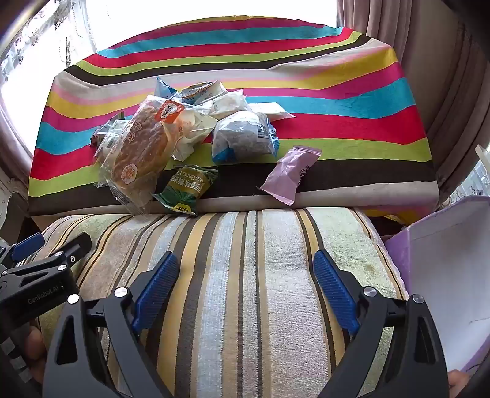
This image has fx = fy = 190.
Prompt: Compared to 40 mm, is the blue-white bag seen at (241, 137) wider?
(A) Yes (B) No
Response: (A) Yes

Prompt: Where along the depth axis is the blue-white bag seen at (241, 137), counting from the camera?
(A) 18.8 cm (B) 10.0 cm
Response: (A) 18.8 cm

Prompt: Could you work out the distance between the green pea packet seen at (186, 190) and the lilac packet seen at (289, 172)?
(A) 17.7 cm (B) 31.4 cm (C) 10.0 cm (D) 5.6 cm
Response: (C) 10.0 cm

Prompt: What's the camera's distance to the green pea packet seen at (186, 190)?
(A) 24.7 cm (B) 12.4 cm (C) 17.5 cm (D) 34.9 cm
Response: (C) 17.5 cm

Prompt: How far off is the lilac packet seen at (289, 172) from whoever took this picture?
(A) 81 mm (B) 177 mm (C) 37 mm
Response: (B) 177 mm

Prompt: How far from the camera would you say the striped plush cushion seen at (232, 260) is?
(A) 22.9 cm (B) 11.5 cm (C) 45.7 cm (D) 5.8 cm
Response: (B) 11.5 cm

